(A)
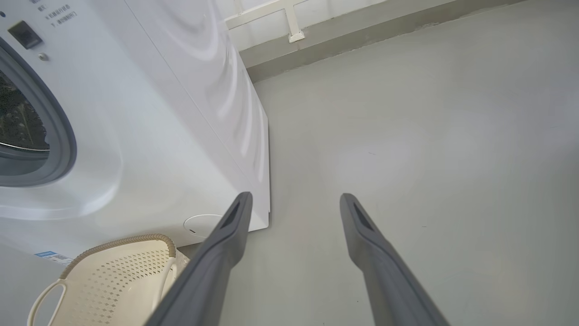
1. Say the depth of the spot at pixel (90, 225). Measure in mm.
414 mm
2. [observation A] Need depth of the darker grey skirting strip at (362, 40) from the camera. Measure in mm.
906 mm
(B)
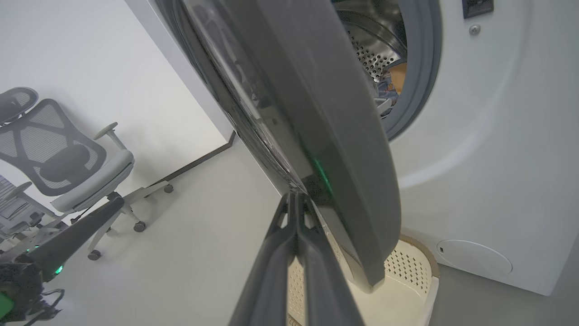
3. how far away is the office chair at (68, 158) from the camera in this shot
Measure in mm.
1502 mm
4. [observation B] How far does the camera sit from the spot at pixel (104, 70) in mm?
1384 mm
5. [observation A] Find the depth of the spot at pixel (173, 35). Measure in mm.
289 mm
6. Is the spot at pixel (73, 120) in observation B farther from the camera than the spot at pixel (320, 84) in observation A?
yes
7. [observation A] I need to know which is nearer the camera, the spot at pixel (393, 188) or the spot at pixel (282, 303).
the spot at pixel (282, 303)
